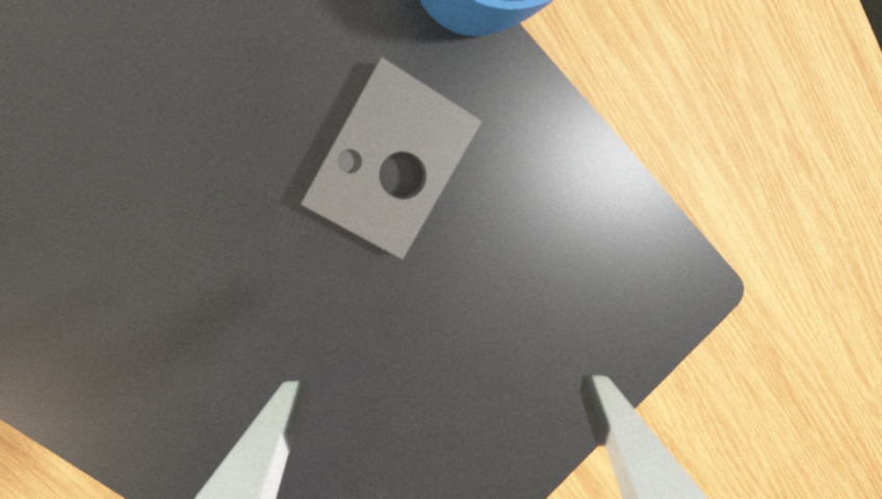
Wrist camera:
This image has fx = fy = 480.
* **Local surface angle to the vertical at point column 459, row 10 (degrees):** 2
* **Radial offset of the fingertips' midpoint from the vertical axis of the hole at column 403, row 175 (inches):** 2
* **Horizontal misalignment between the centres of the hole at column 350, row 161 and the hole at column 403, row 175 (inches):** 1
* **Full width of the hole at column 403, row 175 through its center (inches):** 1
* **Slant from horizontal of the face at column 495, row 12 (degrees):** 90
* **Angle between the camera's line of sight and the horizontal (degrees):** 77
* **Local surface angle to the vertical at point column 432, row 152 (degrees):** 90
